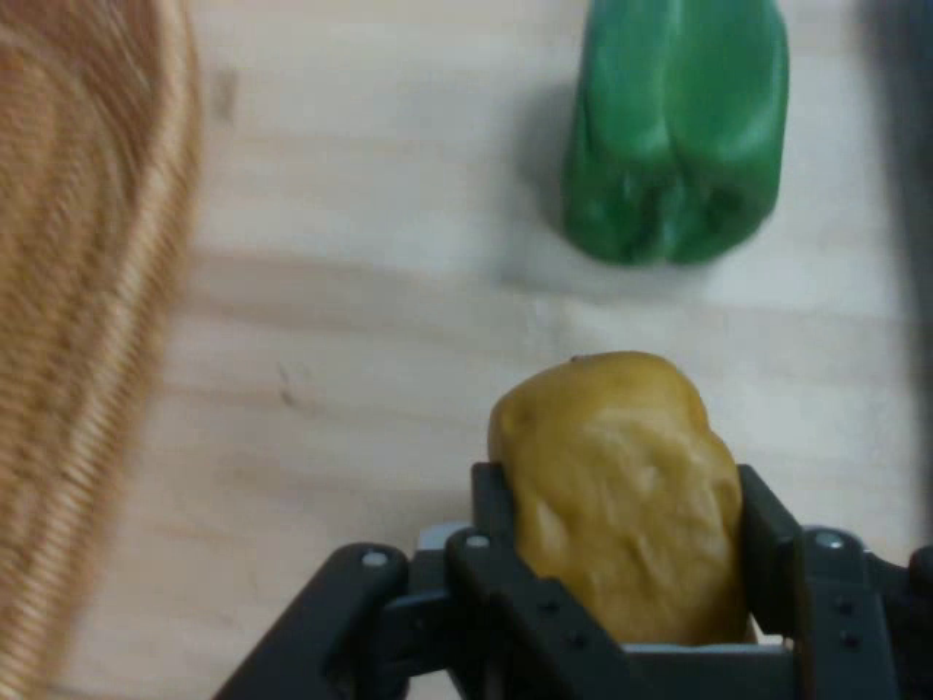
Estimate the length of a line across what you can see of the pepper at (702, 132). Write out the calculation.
True size ≈ 5.7 cm
Edge pixels: (572, 132), (783, 132)
Apparent size = 783 - 572 = 211 px
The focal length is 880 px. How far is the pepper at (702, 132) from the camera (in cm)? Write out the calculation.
Distance from the camera = focal length * true size / apparent size = 880 * 5.7 / 211 = 23.8 cm
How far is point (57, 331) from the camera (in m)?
0.28
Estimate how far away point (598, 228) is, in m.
0.28
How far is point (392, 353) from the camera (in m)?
0.29
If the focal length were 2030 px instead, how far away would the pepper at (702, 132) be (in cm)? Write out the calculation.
Distance from the camera = focal length * true size / apparent size = 2030 * 5.7 / 211 = 54.8 cm
